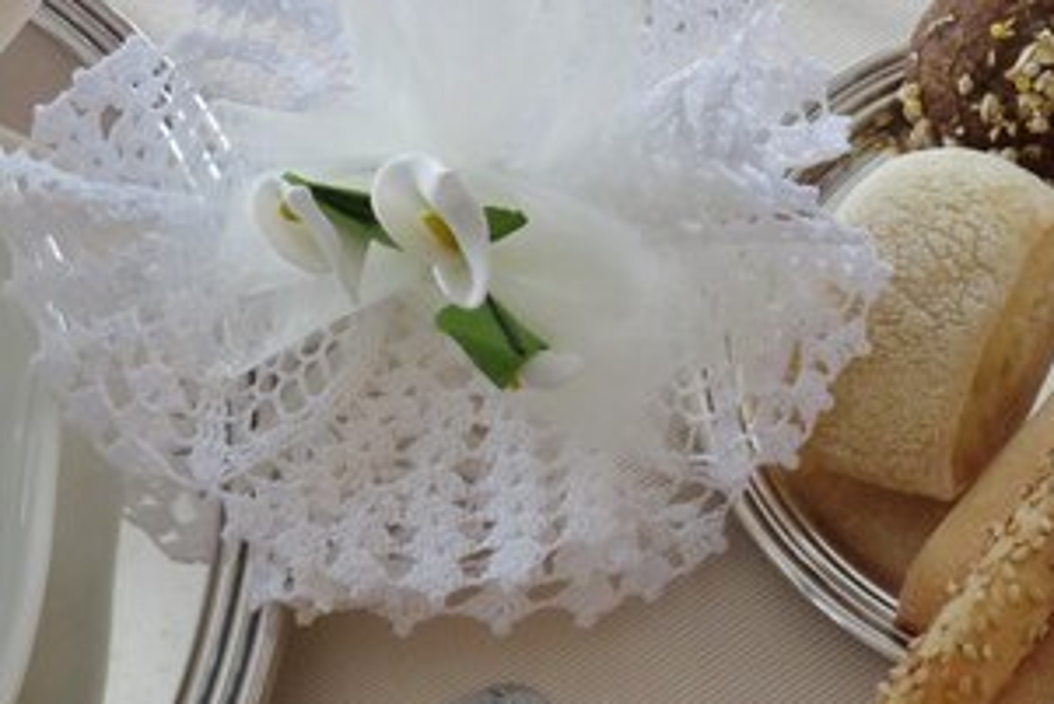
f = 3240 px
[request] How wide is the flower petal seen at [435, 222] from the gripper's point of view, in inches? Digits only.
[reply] 0.6
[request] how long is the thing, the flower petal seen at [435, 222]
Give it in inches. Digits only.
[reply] 1.2
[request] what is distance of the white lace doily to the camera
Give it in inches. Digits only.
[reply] 23.4
